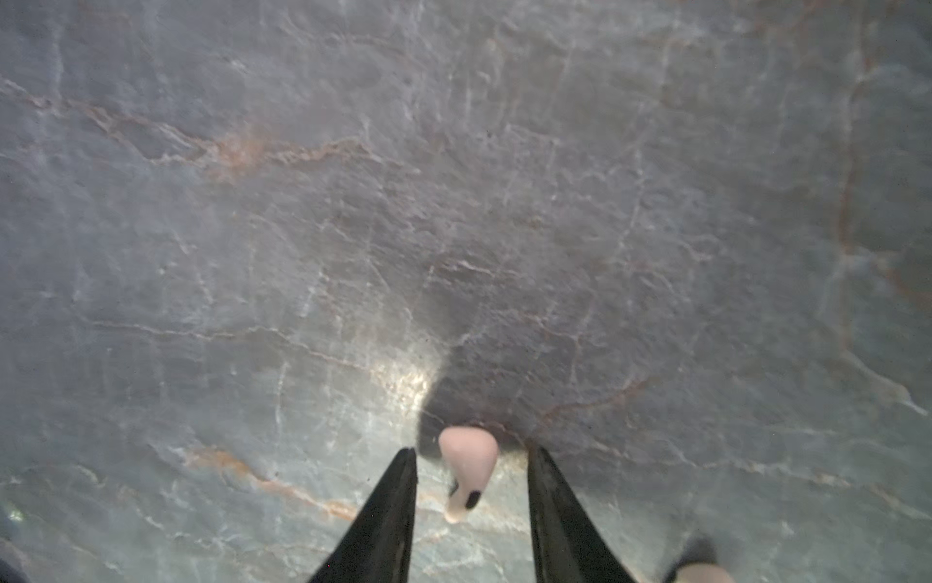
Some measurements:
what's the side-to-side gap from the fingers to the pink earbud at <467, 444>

0.1 cm left

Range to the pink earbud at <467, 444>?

~9.4 cm

